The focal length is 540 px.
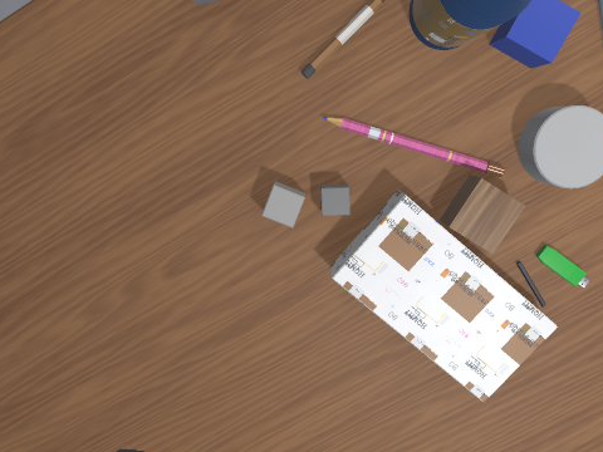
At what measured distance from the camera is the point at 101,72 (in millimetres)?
388

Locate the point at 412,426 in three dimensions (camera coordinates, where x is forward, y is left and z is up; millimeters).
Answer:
(434, -90, -161)

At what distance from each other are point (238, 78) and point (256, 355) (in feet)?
0.69

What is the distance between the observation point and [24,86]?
39.1 cm

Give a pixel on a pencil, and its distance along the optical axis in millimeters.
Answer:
(417, 146), 386 millimeters

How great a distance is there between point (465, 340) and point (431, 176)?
0.12 metres

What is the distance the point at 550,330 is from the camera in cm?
38.3

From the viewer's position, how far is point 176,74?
38.7 centimetres

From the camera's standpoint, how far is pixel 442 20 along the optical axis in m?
0.31

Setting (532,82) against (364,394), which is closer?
(532,82)

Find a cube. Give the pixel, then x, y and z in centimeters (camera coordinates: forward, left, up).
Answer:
[334,200], at (38.2, -2.4, 1.8)

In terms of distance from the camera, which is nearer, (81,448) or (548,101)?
(548,101)

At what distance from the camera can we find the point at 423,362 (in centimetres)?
42.4

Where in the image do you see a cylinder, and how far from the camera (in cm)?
[567, 146], 36.2 cm

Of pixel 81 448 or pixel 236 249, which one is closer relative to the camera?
pixel 236 249

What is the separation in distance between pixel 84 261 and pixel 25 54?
153 mm

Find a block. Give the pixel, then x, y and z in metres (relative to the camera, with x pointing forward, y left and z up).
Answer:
(283,205), at (0.379, 0.012, 0.014)

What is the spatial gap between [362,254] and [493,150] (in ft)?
0.41

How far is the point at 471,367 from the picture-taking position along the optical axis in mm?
389

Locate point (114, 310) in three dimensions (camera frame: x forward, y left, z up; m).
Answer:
(0.421, 0.143, -0.065)

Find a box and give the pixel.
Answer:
(441, 296)

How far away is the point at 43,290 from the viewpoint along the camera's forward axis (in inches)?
16.50
